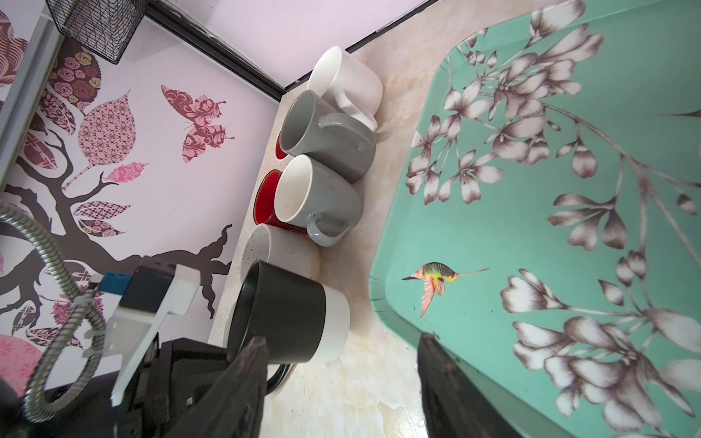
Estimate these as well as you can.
In the eye-in-hand camera, the up/down gap between the gripper's aim and the handle at (347,105) is 5.9 centimeters up.
In the left-right direction, the handle at (347,105) is displaced from the claw by 0.4 centimeters right.
Relative to where the jaws point in the wrist view, the tray at (548,190) is 1.4 centimeters up.
The gap between the jaw tips and the speckled mug at (288,250) is about 25.1 centimeters.
